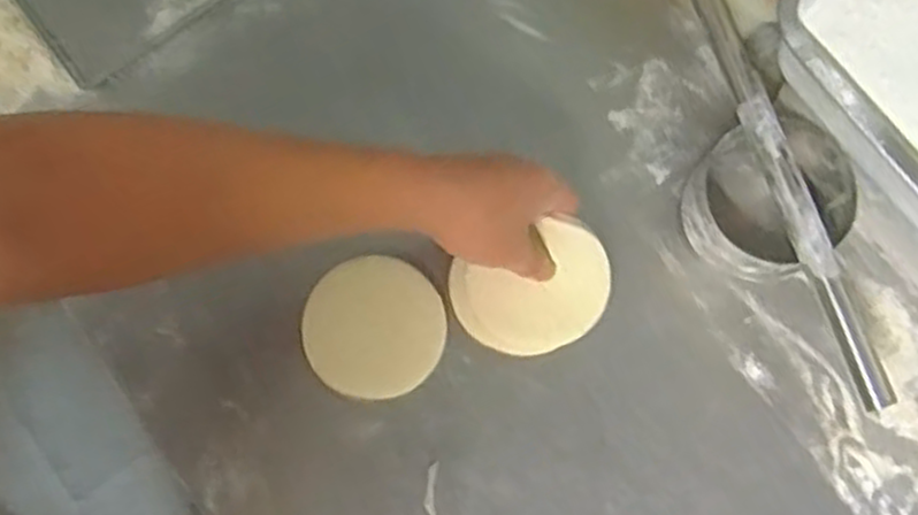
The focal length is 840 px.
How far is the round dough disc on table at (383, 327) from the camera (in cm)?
60.4
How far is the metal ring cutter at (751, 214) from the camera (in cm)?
60.8
